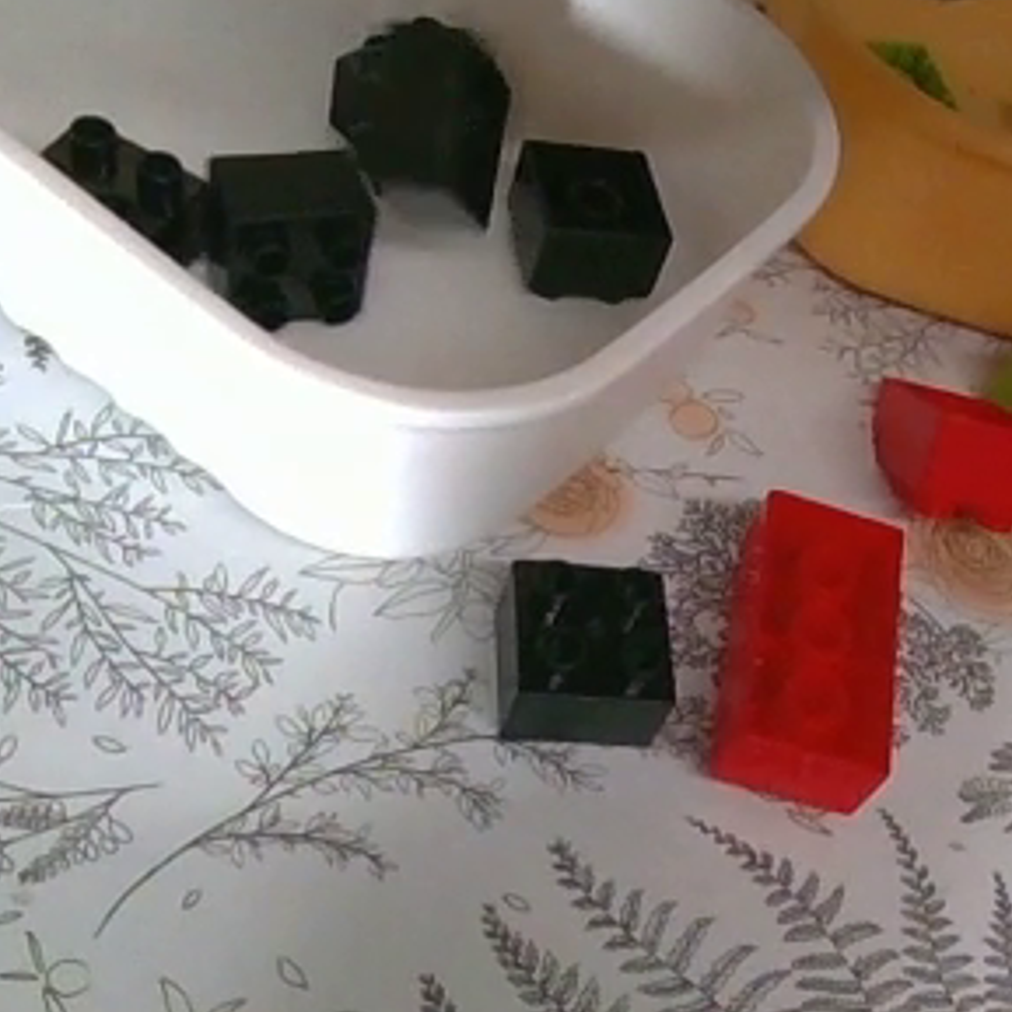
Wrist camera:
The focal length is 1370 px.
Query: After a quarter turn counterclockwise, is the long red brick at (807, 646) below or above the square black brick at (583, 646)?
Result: above
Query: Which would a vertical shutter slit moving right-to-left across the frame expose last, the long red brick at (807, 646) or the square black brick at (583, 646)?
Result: the square black brick
